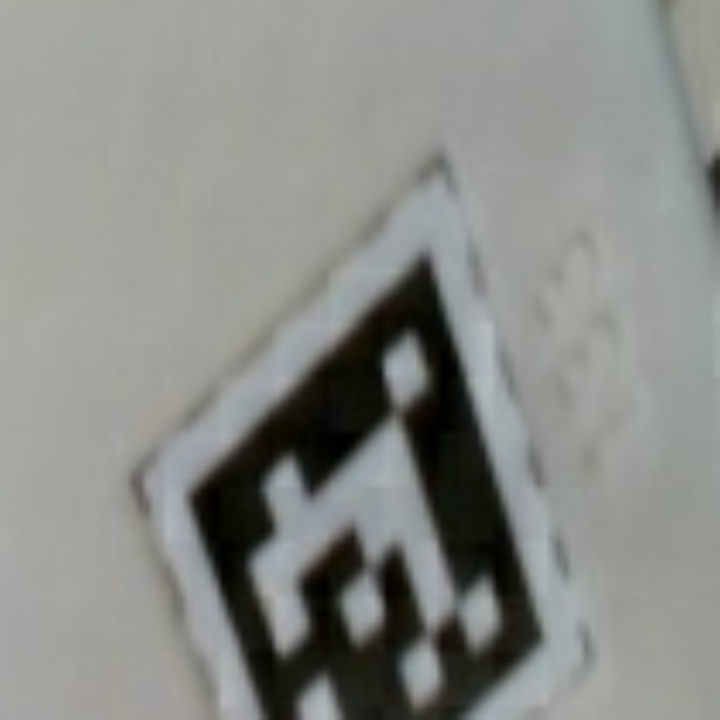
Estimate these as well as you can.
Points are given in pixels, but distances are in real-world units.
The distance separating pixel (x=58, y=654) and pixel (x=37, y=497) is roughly 0.7cm.
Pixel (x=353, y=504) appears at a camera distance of 7.9cm.
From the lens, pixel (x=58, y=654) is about 7.7cm away.
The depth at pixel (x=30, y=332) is 7.3cm.
